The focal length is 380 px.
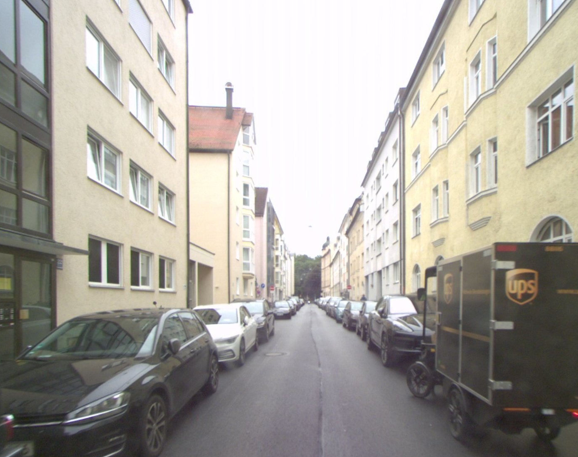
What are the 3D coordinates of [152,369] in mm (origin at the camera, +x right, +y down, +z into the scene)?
(-1461, 1510, 3954)

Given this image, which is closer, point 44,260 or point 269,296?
point 44,260

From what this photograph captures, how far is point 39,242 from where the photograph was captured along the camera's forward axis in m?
8.43

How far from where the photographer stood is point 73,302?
9.06 meters

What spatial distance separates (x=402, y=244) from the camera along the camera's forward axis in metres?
24.1

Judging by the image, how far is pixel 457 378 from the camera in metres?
3.52

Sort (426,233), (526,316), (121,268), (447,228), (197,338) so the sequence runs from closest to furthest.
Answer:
(526,316) → (197,338) → (121,268) → (447,228) → (426,233)

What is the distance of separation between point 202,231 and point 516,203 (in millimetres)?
21697

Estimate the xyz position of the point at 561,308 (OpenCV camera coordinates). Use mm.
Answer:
(2180, 627, 2852)

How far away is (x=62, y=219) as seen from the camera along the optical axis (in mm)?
9200

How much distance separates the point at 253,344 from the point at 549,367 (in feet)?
28.5

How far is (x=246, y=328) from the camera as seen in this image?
9.34 m

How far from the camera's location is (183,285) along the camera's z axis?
1683 cm

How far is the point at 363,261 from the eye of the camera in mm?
43925

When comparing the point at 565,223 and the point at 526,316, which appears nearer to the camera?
the point at 526,316

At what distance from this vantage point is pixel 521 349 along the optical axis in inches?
110

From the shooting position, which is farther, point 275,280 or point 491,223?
point 275,280

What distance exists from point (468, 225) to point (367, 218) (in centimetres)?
2586

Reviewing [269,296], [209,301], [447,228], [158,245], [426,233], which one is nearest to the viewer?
[158,245]

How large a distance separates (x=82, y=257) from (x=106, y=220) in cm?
256

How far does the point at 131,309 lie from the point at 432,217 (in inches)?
544

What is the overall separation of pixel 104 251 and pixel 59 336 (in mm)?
6786

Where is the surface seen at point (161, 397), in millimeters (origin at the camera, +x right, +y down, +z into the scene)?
(-1340, 1762, 3790)
